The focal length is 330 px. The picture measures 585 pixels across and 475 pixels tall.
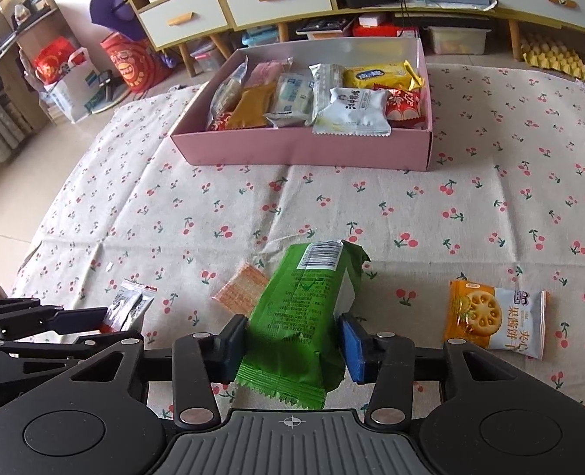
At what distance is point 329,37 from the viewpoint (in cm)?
96.6

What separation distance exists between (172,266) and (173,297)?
0.03m

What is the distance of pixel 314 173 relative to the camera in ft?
0.95

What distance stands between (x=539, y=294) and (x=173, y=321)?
269 millimetres

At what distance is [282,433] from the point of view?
5.2 cm

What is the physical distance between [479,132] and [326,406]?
279 millimetres

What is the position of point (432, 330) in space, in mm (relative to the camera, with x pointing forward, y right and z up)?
(189, 89, -59)

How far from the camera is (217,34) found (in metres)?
1.06

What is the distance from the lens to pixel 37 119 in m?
1.69

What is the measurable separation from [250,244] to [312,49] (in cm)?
28.1

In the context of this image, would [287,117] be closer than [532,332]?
No

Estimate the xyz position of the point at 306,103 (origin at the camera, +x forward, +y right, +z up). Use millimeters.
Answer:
(325, 15, 141)

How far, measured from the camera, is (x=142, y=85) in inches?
51.94

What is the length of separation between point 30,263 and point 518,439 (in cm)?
50.6

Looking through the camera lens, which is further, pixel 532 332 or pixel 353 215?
pixel 353 215

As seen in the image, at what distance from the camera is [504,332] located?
0.531 feet

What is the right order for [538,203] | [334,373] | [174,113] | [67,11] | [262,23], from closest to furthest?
[334,373] → [538,203] → [174,113] → [262,23] → [67,11]

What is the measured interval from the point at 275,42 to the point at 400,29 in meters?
0.46

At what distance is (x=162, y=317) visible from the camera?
0.796 feet

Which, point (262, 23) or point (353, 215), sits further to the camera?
point (262, 23)

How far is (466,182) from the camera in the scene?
0.24 metres

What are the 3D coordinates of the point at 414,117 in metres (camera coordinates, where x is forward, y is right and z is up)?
(0.269, 0.111, 0.110)

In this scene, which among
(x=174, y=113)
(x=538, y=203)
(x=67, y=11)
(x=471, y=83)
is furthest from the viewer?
(x=67, y=11)
